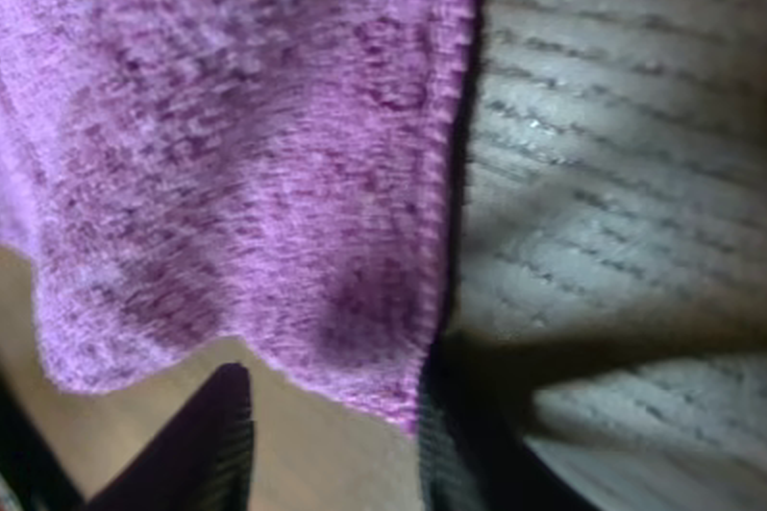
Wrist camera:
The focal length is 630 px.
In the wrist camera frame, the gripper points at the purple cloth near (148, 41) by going up.
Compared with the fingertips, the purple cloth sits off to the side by 0.03 meters to the left.
